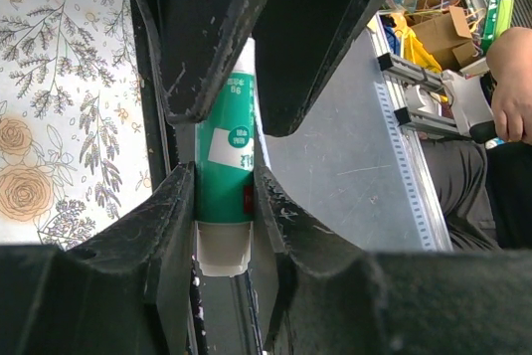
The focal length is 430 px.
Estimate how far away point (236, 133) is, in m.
0.134
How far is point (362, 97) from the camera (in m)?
0.712
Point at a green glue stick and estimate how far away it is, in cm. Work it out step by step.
Pixel: (226, 130)
Endpoints: (195, 157), (252, 157)
Size in pixels = 252 - 195 = 57 px
Real size ≈ 1.8 cm
Distance from the camera = focal length · real size / size in pixels = 430 · 1.8 / 57 = 13.6 cm
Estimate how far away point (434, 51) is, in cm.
314.9
